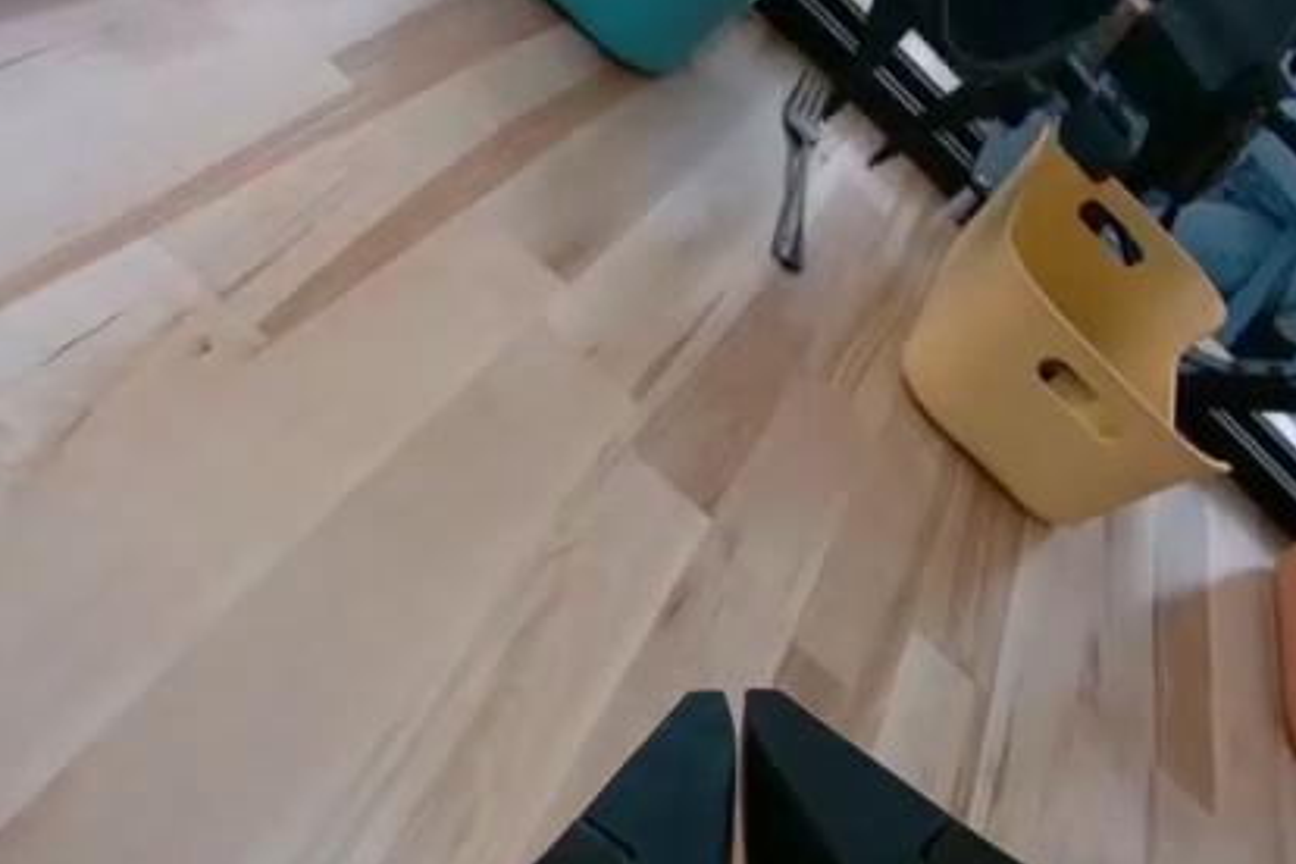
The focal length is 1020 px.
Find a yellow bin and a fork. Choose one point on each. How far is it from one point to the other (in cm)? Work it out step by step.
Yellow bin: at (1103, 283), depth: about 57.5 cm
Fork: at (806, 101), depth: about 56.9 cm
Gap across the image: about 19.8 cm
Depth gap = 57.5 - 56.9 = 0.6 cm
Distance = sqrt(gap across the image^2 + depth gap^2) = sqrt(19.8^2 + 0.6^2) = 19.8 cm
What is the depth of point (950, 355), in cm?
44.2
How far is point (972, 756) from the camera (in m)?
0.366
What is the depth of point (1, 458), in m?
0.224
